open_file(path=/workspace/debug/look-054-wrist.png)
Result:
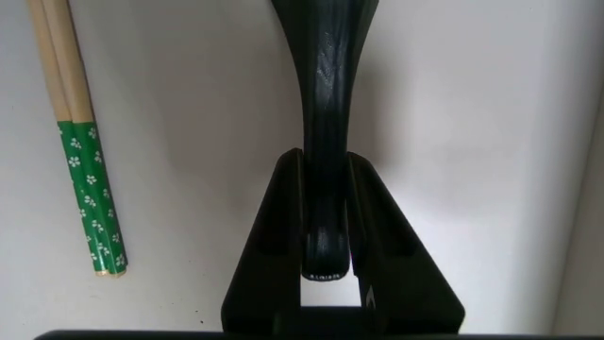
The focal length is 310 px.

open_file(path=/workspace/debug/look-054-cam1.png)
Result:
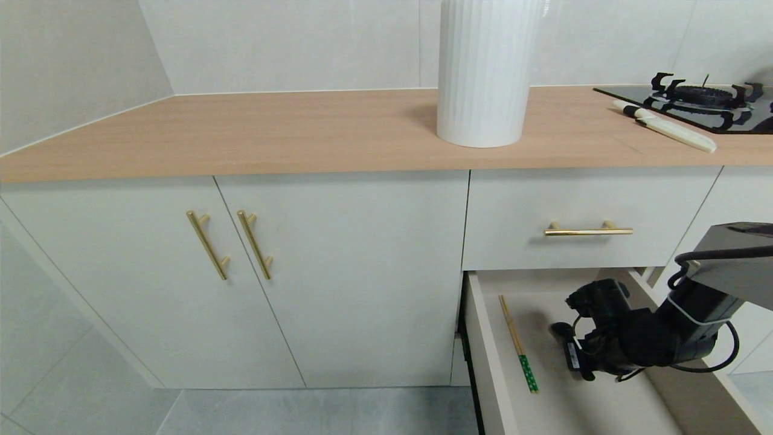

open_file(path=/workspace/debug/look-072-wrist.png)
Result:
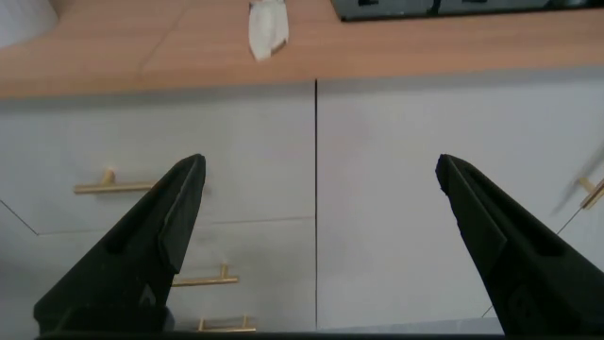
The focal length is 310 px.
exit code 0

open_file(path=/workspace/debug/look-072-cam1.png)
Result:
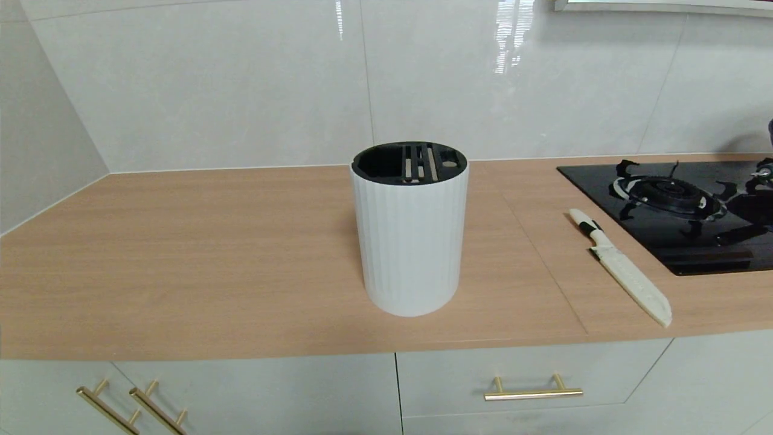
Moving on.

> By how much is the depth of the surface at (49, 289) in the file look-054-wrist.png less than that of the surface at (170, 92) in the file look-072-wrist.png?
0.12 m
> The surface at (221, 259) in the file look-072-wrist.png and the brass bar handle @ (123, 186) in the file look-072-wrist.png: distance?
around 0.21 m
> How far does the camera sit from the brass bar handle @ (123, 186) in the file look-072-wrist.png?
around 0.36 m
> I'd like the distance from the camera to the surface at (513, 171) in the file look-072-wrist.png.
around 0.39 m
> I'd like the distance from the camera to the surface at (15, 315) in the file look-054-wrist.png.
around 0.17 m
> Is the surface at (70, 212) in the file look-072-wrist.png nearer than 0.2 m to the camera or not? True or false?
false
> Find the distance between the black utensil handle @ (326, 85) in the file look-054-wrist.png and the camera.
around 0.10 m
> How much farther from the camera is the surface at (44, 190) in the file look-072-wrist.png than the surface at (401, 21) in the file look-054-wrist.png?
0.23 m
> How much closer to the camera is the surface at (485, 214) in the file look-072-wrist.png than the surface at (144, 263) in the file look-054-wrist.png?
0.07 m
